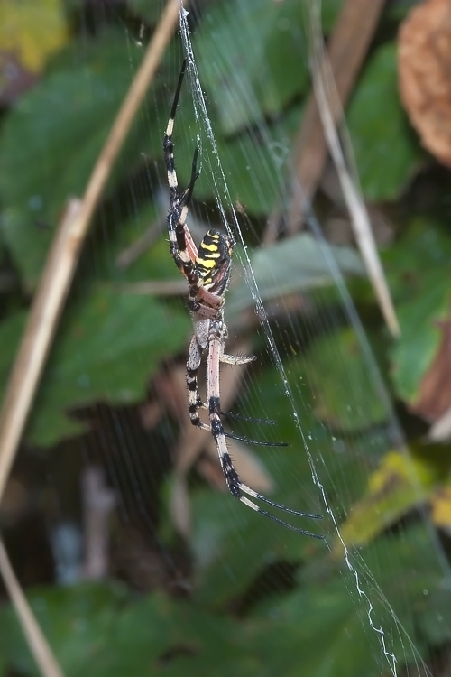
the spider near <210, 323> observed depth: 14 cm
